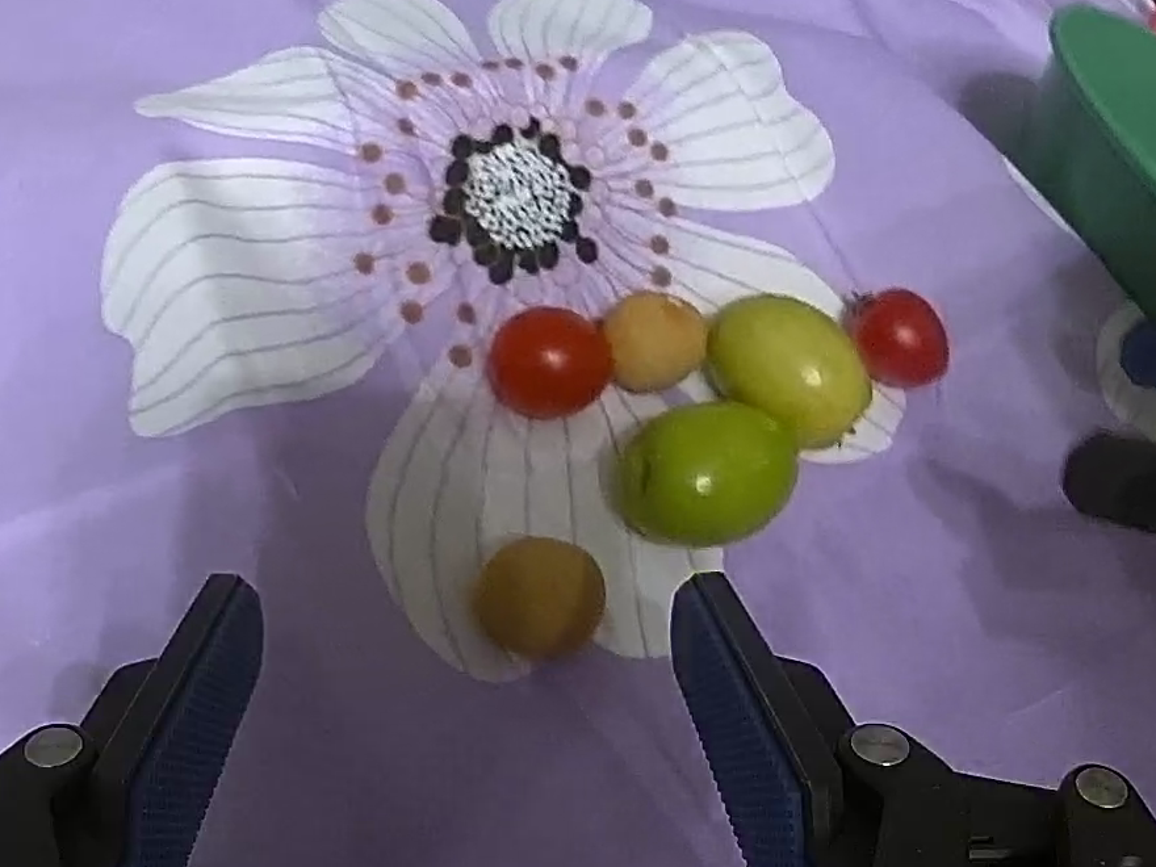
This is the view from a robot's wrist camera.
What displacement of the brownish-green round fruit at (541, 587), in camera-frame left/right, up/down and forward/back, would make it coincide with the red fruit at (548, 361)?
=> 0.4 cm to the right, 4.4 cm up, 3.4 cm forward
Is the brownish-green round fruit at (541, 587) narrow enough for a 5 cm grip? (yes/no)
=> Yes
